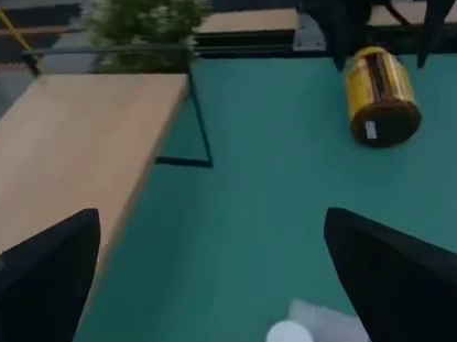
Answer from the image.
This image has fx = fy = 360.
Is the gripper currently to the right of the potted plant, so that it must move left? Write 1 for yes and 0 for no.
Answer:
1
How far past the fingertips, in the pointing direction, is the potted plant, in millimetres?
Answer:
366
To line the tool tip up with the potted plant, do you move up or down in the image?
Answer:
up
